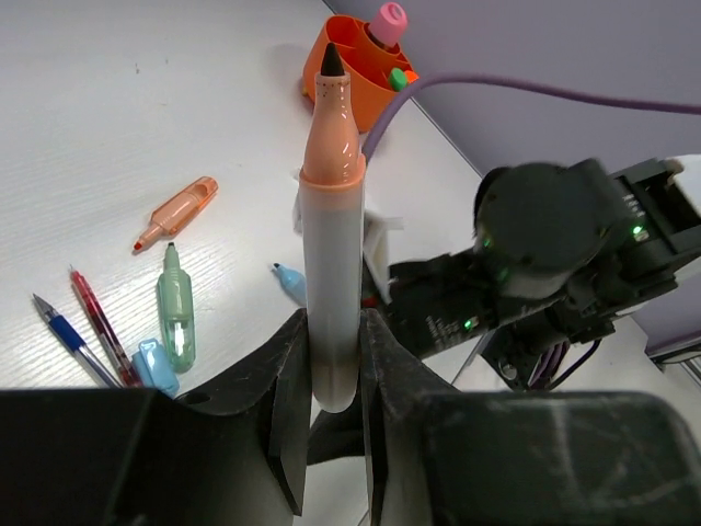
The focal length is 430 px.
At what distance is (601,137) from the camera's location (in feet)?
2.29

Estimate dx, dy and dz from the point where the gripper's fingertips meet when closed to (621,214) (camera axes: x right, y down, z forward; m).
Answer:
(0.129, -0.041, 0.045)

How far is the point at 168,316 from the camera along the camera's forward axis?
0.35 m

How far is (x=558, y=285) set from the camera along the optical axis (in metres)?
0.21

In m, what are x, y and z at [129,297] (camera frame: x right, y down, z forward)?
(-0.186, 0.023, 0.354)

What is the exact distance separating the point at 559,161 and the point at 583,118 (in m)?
0.08

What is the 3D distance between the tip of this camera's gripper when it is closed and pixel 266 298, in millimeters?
284

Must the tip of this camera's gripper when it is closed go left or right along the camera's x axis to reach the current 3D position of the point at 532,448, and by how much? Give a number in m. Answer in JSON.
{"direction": "right", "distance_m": 0.019}

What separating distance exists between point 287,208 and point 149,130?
16.4cm

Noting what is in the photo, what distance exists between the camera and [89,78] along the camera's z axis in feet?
1.44

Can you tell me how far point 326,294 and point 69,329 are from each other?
289 mm

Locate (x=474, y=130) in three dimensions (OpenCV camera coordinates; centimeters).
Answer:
(23.0, -26.3, 81.1)

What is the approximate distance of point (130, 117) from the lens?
44.1 centimetres

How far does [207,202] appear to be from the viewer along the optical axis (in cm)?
43.7

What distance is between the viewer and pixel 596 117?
0.69 meters

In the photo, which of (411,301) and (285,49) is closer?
(411,301)

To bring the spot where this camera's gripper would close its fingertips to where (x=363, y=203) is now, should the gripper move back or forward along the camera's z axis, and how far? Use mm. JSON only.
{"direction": "back", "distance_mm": 49}

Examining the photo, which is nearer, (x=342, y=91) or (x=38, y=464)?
(x=38, y=464)

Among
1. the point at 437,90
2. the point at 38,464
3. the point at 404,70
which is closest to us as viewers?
the point at 38,464

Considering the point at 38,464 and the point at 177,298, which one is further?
the point at 177,298

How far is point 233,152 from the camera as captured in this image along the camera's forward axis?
49.2 cm

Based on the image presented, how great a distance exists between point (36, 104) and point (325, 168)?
0.44m

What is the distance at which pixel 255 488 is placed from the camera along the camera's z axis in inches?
2.28

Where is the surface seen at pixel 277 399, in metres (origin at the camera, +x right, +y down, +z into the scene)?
(-0.013, 0.022, 0.071)

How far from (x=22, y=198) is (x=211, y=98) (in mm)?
249

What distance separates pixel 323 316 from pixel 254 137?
45.8cm

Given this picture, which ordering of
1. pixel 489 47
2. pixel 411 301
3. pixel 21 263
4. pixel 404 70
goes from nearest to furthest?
1. pixel 411 301
2. pixel 21 263
3. pixel 404 70
4. pixel 489 47
